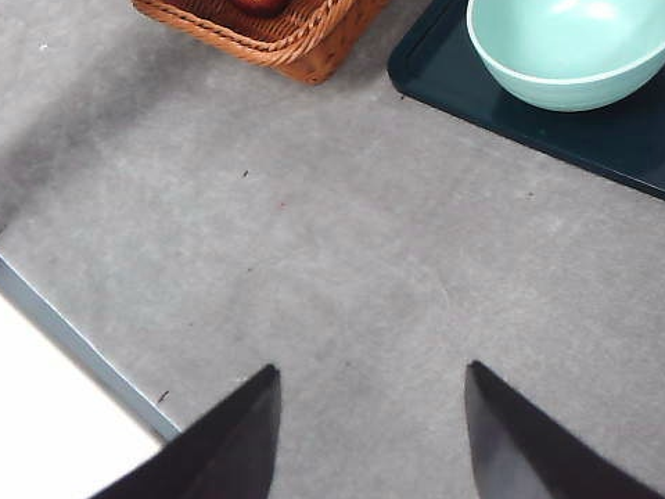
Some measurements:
Check: pixel (99, 250) nearer than 180 mm to camera?
Answer: no
Which is more close to camera, pixel (50, 388) or pixel (150, 71)?
Answer: pixel (50, 388)
Work out how far pixel (319, 309) is from pixel (151, 176). Roughly is fine.
Answer: 184 mm
Camera distance of pixel (151, 176)? Roughly is fine.
Answer: 471 mm
